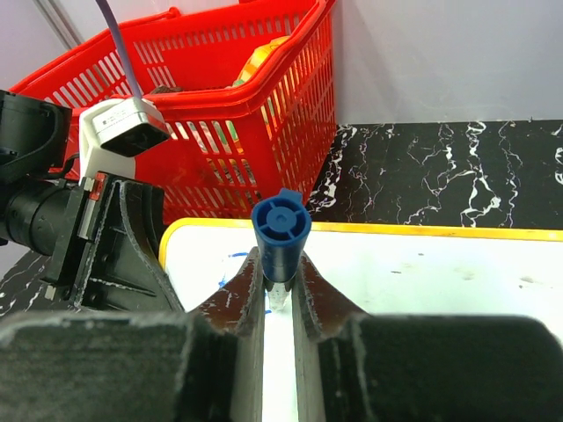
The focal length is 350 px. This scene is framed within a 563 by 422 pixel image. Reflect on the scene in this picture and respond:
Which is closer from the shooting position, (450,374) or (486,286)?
(450,374)

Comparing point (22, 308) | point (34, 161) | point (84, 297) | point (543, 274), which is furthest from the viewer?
point (22, 308)

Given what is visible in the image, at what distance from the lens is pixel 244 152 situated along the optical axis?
0.35m

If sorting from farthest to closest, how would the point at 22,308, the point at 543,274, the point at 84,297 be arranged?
1. the point at 22,308
2. the point at 84,297
3. the point at 543,274

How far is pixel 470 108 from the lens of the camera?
0.54m

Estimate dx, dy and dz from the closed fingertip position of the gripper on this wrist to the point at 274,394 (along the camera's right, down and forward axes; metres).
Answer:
(-0.004, 0.087, 0.053)

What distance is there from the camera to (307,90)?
17.04 inches

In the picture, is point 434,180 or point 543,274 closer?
point 543,274

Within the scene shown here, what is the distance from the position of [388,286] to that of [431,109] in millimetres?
470

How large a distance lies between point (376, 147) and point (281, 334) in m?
0.44

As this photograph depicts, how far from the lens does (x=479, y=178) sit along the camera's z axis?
46.9cm

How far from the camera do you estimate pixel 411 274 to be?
0.19 meters

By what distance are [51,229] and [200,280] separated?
0.387 feet

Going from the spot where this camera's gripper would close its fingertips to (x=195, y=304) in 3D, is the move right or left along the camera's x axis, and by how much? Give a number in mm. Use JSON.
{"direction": "left", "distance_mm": 63}

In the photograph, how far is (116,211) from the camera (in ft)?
0.83

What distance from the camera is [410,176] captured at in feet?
1.66

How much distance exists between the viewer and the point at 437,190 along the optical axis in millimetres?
474

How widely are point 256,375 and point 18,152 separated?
0.917 feet

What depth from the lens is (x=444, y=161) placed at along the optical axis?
510 mm

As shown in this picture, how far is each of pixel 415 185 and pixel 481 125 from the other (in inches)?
6.64

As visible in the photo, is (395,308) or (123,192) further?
(123,192)

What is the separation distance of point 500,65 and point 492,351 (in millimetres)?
582

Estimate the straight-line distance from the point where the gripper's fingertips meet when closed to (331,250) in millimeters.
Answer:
59

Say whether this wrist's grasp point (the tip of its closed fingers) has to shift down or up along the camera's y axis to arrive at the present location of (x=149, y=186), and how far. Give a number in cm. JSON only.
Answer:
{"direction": "up", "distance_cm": 4.2}

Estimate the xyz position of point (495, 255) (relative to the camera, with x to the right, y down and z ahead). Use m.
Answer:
(0.108, 0.021, 0.176)

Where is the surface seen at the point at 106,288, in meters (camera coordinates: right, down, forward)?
(-0.134, 0.055, 0.255)

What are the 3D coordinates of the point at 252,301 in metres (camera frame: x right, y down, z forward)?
(-0.008, 0.023, 0.089)
